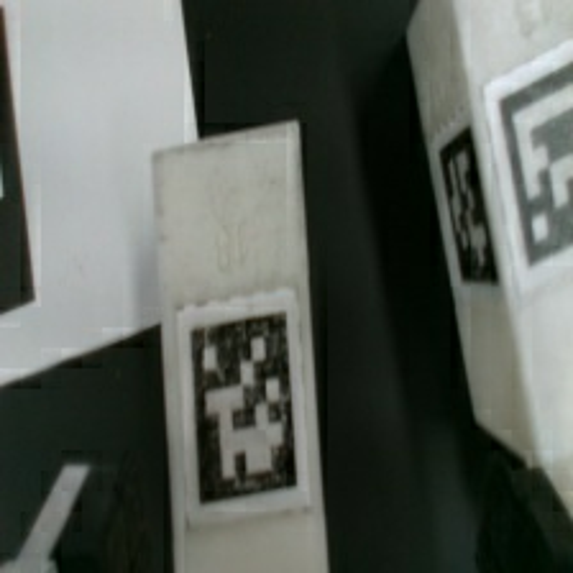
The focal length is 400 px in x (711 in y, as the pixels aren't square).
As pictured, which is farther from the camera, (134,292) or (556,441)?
(134,292)

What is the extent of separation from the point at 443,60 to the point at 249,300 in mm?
54

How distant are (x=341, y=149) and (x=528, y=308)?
0.052 metres

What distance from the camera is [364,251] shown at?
11.2 centimetres

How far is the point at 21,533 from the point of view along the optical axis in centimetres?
11.3

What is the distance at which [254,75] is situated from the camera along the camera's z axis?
114 mm

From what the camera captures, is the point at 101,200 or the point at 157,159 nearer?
the point at 157,159

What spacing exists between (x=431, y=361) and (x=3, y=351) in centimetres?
12.0

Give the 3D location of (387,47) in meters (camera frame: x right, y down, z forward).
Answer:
(0.027, -0.037, 0.114)

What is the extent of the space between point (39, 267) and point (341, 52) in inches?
3.61

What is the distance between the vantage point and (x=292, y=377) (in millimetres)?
80

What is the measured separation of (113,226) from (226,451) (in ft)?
0.187

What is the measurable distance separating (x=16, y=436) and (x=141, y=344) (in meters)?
0.038

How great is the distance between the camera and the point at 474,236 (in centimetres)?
9.2

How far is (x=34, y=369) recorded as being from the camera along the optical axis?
0.114 m

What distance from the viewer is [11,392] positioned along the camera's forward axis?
4.48 inches

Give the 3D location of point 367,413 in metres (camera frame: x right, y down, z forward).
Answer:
(0.021, 0.020, 0.111)

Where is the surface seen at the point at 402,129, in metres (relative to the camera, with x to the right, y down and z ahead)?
(0.031, -0.024, 0.113)

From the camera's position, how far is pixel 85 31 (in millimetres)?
116

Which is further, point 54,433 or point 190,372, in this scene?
point 54,433

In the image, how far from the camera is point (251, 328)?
8.0 centimetres
